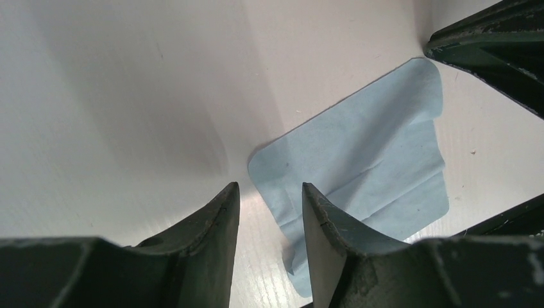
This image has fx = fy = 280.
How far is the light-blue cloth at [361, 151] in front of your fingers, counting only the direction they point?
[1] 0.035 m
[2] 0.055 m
1
